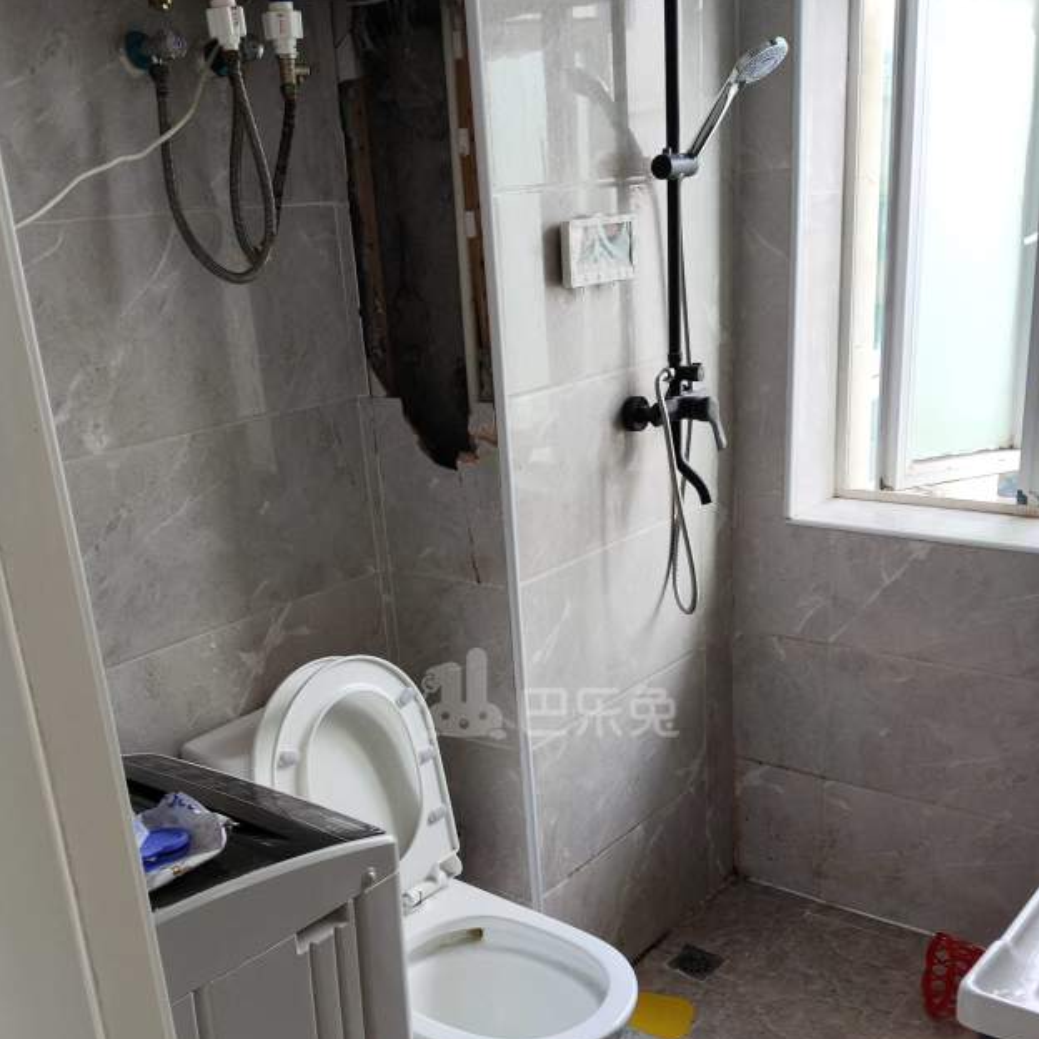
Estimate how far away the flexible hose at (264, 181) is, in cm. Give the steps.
Opposite edges: (281, 88), (272, 254)
Physical span ≈ 23.0 cm
Apparent span = √((281 - 272)² + (254 - 88)²) = 166 px
Focal length ≈ 1230 px
Distance from the camera = focal length · physical span / apparent span = 1230 · 23.0 / 166 = 170.4 cm
